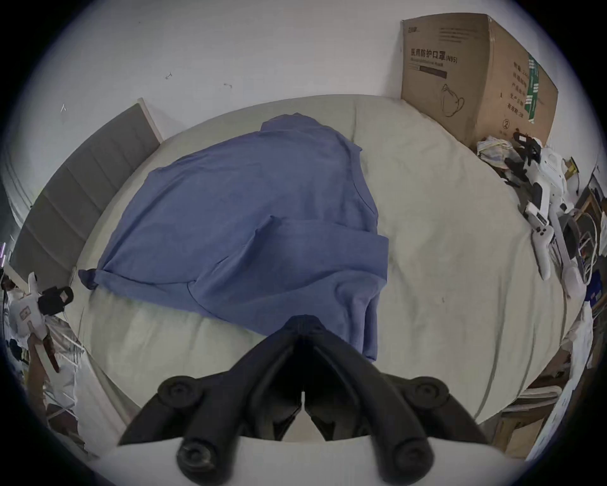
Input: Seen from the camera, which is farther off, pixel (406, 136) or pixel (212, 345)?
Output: pixel (406, 136)
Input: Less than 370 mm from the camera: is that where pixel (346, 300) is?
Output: Yes
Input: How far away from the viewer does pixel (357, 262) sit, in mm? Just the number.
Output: 190
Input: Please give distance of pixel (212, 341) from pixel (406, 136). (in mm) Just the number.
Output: 575
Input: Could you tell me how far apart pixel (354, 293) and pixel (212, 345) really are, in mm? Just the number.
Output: 165
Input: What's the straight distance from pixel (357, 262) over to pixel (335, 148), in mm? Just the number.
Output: 262
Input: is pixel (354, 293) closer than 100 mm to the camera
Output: No
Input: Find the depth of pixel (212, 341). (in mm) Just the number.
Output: 166
